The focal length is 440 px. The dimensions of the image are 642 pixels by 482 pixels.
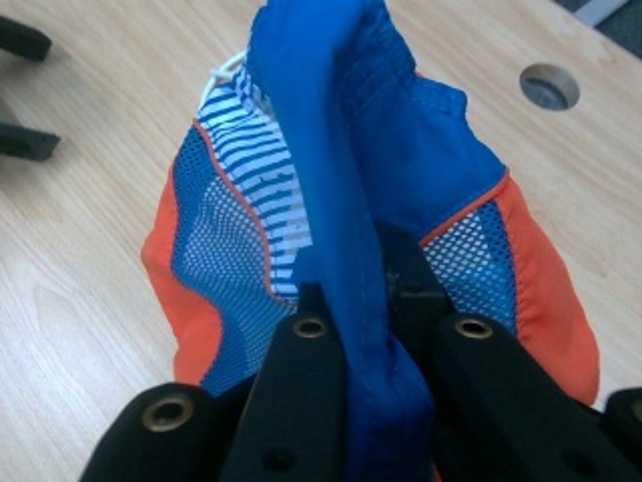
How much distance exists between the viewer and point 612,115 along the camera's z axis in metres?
0.35

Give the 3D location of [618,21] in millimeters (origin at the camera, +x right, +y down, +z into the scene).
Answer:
(843, -622, 1219)

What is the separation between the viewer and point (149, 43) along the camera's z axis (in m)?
0.35

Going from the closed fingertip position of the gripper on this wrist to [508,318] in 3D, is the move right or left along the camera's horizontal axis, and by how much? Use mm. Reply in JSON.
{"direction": "right", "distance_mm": 38}

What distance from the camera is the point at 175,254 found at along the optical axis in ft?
0.47

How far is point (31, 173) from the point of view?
303 millimetres

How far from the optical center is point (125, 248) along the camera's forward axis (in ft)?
0.94

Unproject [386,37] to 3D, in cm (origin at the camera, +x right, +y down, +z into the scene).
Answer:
(1.7, -5.3, 11.4)

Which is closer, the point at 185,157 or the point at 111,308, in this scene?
the point at 185,157

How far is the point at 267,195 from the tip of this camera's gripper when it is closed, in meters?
0.03

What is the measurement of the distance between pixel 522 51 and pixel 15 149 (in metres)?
0.39

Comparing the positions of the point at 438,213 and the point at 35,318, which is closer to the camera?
the point at 438,213

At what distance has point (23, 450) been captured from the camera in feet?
0.78

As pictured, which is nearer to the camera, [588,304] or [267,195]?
[267,195]

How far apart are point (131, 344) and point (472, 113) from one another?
0.29m

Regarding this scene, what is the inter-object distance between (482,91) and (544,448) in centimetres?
34.9

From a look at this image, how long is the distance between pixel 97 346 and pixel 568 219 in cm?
32.5

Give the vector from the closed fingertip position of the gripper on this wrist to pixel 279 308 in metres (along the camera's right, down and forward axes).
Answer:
(-0.020, 0.011, 0.000)

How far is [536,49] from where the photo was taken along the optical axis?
370 millimetres

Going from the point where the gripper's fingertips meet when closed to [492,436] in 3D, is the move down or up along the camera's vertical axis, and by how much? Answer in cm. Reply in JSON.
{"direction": "down", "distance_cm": 1.8}

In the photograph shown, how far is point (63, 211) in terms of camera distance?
29.3 cm

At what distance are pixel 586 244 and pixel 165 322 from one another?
288mm

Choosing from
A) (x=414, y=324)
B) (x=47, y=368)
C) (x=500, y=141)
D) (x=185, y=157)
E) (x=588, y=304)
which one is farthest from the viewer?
(x=500, y=141)

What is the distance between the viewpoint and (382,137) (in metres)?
0.12

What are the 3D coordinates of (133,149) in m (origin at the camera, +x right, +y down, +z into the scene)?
(-0.136, -0.066, 0.315)

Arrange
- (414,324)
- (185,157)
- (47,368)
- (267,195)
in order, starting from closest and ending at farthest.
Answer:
(414,324), (267,195), (185,157), (47,368)

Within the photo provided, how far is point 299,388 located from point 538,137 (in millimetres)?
340
